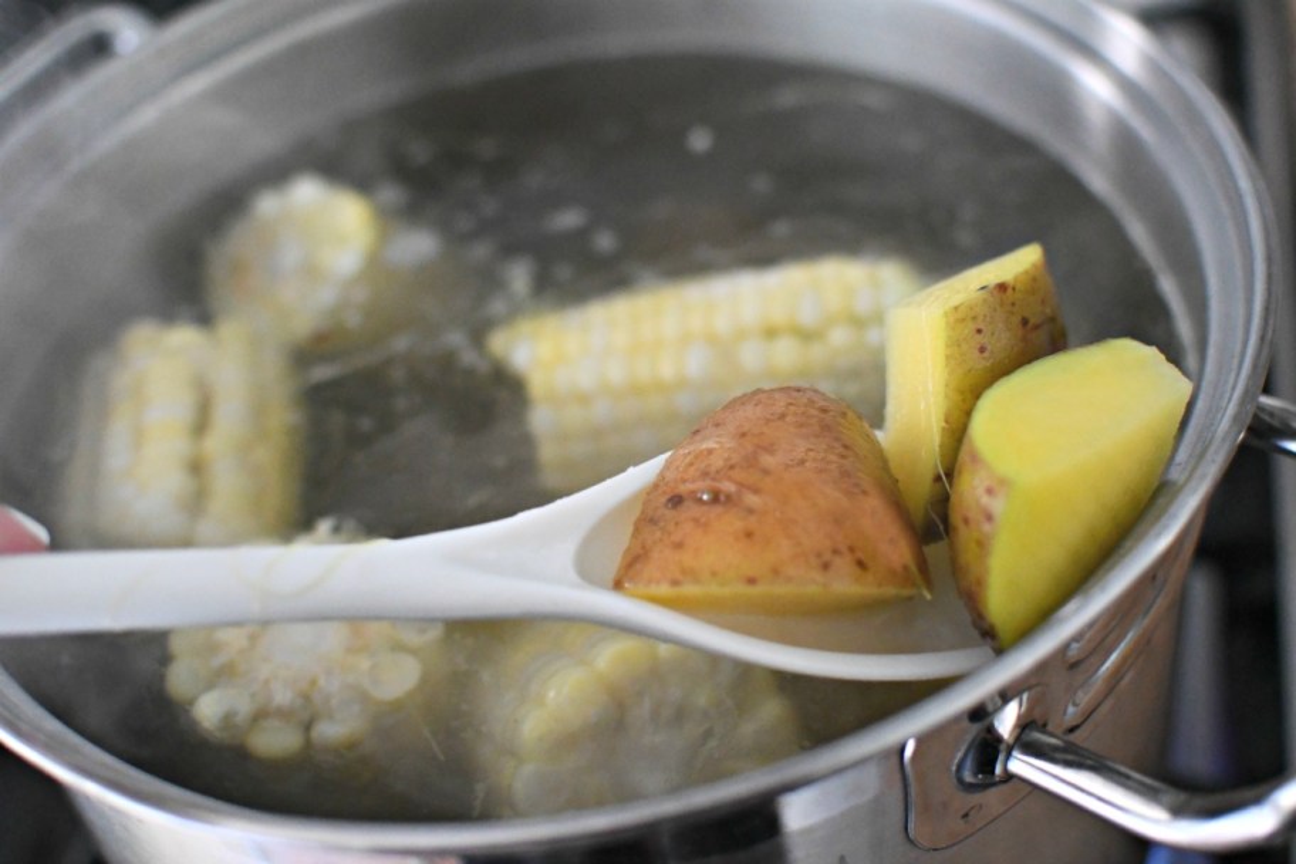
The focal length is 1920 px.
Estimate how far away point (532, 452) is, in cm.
36.2
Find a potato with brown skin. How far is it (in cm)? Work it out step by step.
Location: (776, 515)
Endpoints: (634, 526), (901, 503)
Apparent size = √((901 - 634)² + (526 - 503)²) = 268 px
Actual size ≈ 4.1 cm
Depth = focal length × actual size / apparent size = 1920 × 4.1 / 268 = 29.4 cm
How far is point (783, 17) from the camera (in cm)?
44.5
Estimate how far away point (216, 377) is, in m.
0.385
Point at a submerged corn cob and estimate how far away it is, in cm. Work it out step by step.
Location: (697, 354)
Endpoints: (530, 401), (918, 286)
Apparent size = √((918 - 530)² + (401 - 286)²) = 405 px
Actual size ≈ 7.8 cm
Depth = focal length × actual size / apparent size = 1920 × 7.8 / 405 = 37.0 cm
